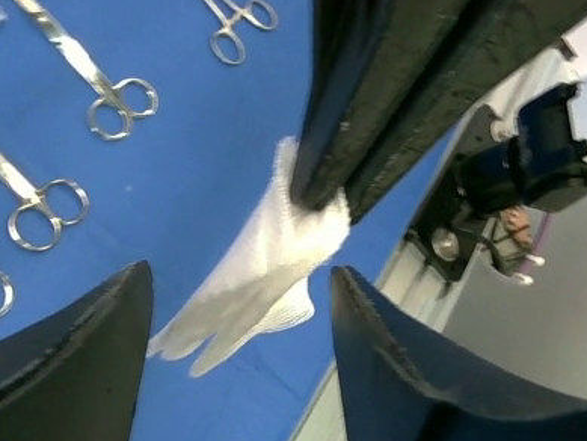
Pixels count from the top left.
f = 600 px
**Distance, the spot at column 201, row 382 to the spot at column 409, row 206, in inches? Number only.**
9.5

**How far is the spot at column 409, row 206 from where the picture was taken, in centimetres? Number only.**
51.5

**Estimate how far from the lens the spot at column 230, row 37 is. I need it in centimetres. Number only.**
45.2

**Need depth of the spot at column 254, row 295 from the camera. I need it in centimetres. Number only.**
13.1

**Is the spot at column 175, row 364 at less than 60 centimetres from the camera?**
Yep

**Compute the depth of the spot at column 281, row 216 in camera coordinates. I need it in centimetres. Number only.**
12.5

